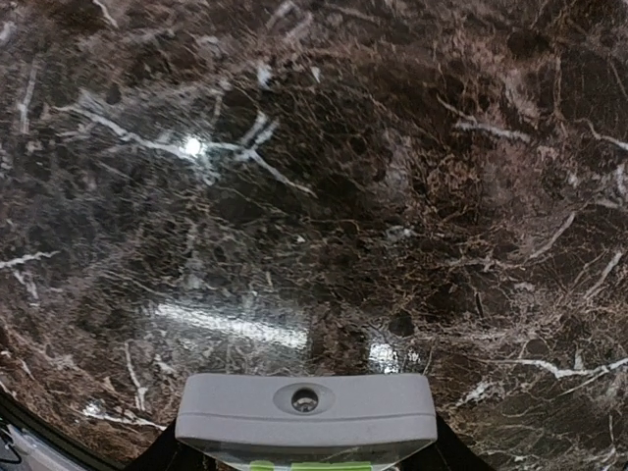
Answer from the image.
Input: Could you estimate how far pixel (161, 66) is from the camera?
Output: 18.9 centimetres
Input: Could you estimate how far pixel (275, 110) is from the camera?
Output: 18.3 centimetres
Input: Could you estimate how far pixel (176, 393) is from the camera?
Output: 23.3 centimetres
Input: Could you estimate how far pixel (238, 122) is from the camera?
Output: 18.7 centimetres
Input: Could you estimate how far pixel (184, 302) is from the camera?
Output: 21.6 centimetres
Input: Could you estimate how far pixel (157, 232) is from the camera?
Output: 21.0 centimetres
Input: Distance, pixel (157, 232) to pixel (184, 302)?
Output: 5.1 centimetres
